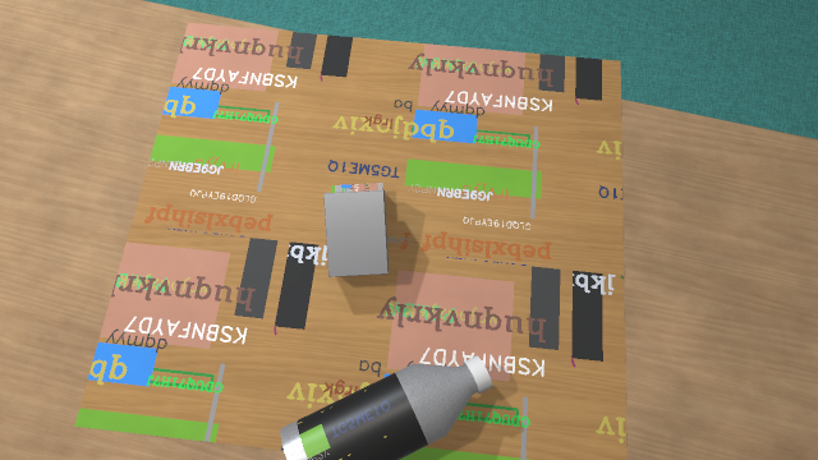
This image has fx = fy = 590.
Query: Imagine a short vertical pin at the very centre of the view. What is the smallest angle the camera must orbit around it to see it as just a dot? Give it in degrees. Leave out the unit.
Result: 20
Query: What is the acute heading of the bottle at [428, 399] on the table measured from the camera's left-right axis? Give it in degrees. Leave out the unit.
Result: 26
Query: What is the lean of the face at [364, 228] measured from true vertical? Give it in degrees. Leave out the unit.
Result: 67
